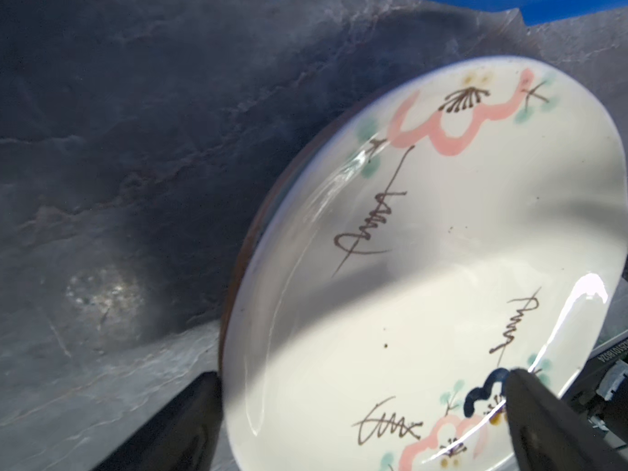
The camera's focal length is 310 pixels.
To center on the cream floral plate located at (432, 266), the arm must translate right.
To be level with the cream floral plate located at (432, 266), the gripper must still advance 5 cm.
